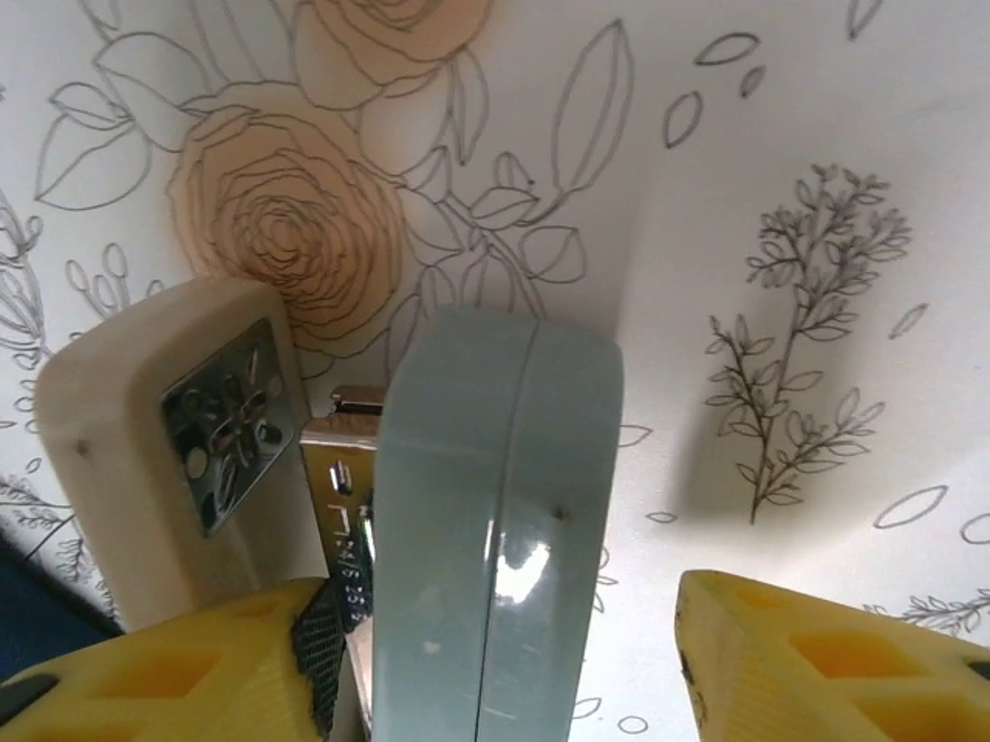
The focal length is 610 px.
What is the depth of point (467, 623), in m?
0.074
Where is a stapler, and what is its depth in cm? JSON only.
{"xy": [444, 495], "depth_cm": 6.8}
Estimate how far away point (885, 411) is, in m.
0.085
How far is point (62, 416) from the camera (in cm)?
6.5
